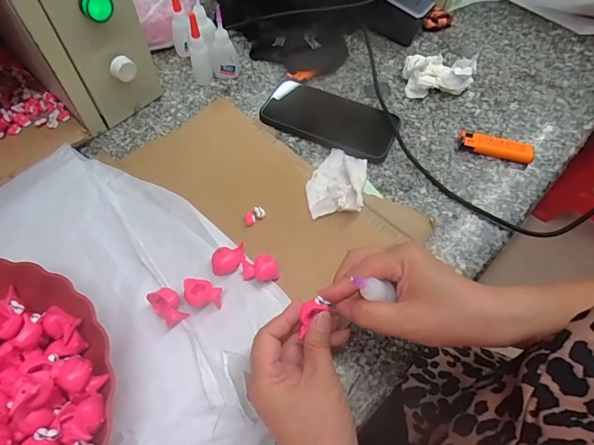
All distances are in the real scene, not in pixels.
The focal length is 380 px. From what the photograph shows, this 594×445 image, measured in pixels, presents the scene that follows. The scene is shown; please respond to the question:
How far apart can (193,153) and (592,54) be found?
59.2 centimetres

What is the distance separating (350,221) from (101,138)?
0.32 meters

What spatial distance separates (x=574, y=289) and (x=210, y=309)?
0.971 feet

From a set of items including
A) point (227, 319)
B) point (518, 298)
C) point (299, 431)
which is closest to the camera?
point (299, 431)

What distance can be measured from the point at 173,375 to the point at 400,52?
514 mm

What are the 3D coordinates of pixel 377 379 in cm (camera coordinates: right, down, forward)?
(6.7, 13.2, 32.7)

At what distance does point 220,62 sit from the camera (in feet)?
1.64

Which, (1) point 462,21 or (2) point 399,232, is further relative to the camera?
(1) point 462,21

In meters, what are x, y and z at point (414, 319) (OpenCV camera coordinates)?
(0.079, 0.065, 0.262)

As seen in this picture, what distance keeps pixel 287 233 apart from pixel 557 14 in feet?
1.90

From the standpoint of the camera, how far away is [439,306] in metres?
0.26

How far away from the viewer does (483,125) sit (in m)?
0.49

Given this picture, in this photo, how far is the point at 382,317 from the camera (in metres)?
0.27

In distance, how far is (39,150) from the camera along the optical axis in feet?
1.39

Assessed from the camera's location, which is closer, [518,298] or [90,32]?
[518,298]

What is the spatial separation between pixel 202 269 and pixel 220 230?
47 millimetres

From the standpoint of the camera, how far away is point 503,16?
0.62 meters

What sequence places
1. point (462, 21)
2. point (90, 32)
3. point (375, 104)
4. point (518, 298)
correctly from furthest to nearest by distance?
point (462, 21) > point (375, 104) > point (90, 32) > point (518, 298)

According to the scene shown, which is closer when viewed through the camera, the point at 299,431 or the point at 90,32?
the point at 299,431

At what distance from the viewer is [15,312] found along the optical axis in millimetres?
291

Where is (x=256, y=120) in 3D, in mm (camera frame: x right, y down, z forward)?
(-51, -129, 478)

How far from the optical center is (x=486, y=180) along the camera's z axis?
1.448ft

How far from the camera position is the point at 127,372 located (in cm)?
30.6
